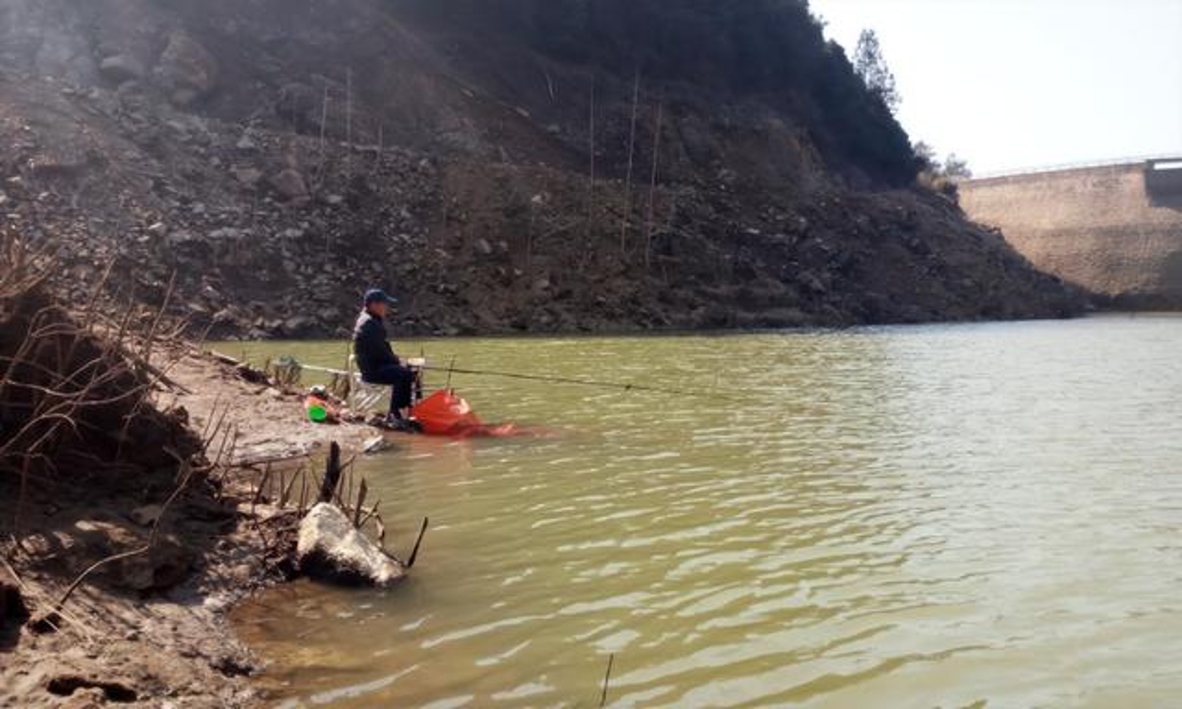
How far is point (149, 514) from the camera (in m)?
5.199
